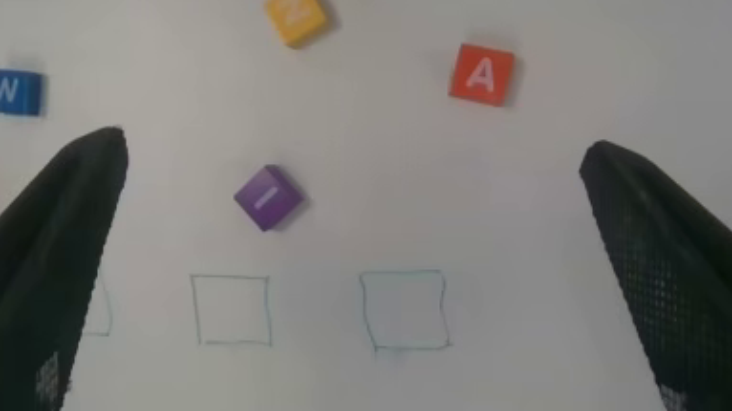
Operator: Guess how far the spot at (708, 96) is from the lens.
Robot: Around 35.4 centimeters
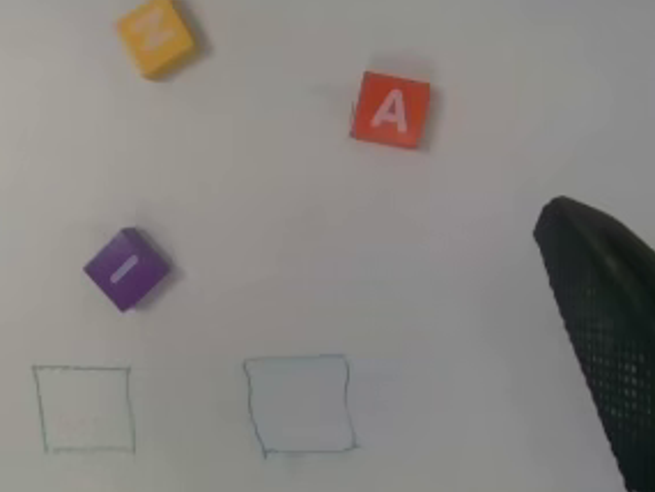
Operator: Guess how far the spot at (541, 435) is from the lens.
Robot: Around 36.5 centimeters
